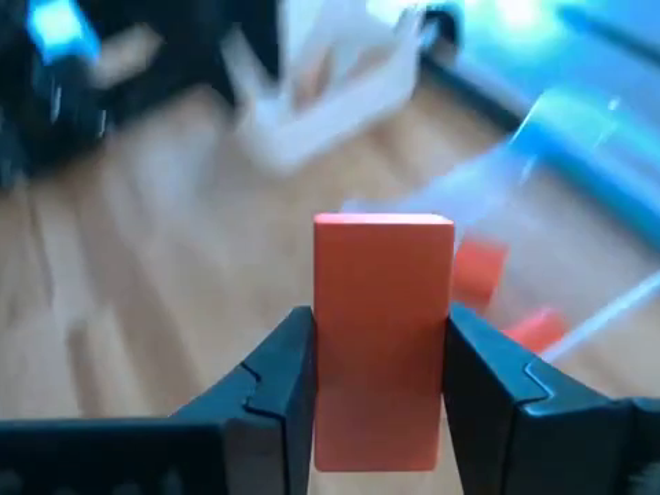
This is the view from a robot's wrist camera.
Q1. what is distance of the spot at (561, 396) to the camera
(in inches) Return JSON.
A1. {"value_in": 2.5}

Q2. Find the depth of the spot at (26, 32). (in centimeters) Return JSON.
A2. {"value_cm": 42.5}

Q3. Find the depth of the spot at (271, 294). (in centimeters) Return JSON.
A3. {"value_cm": 35.5}

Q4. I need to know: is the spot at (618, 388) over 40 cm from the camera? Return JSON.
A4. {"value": false}

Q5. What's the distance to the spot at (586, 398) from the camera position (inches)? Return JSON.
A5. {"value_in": 2.5}

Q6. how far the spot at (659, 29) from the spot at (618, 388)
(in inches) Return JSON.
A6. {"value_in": 80.0}

